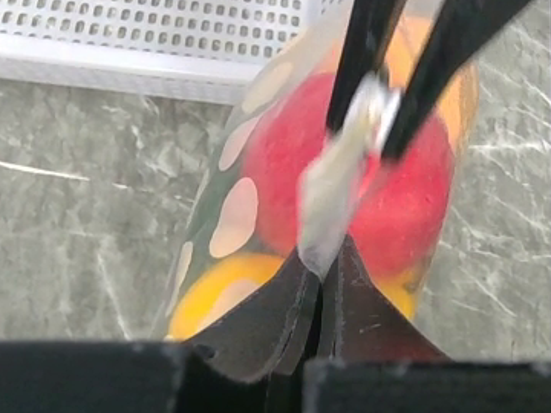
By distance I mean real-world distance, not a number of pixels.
The Euclidean distance from the spot at (x=444, y=39) to the spot at (x=132, y=5) measures 374 mm.
Seen from the camera, the spot at (x=444, y=39) lies at a depth of 119 mm.
Judging by eye, the spot at (x=147, y=17) is 447 mm from the camera.
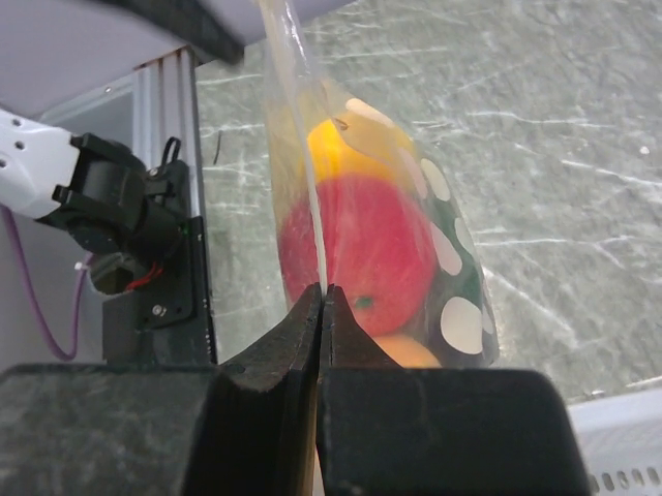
The Euclidean distance from the spot at (x=411, y=221) to the spot at (x=10, y=205) measures 305 mm.
Seen from the camera, the spot at (x=637, y=107) lies at a depth of 371 mm.
Judging by eye, the spot at (x=179, y=342) is 410 mm from the camera.
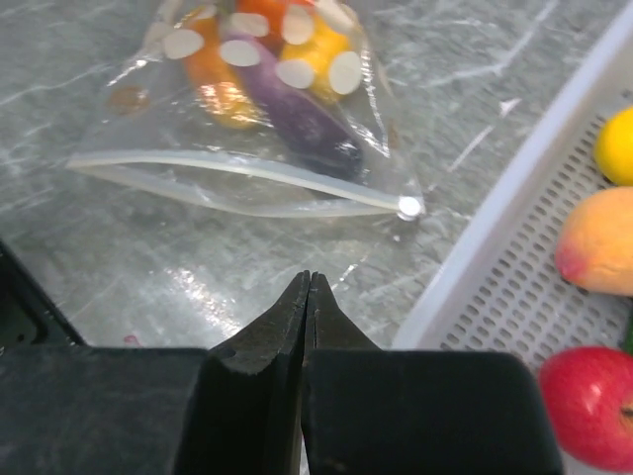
The Euclidean distance from the spot at (x=606, y=312) to the spot at (x=180, y=239) measures 365 mm.
Seen from the camera, the spot at (x=606, y=312) lies at a depth of 313 mm.
Judging by eye, the spot at (x=90, y=171) is 271 mm from the camera.
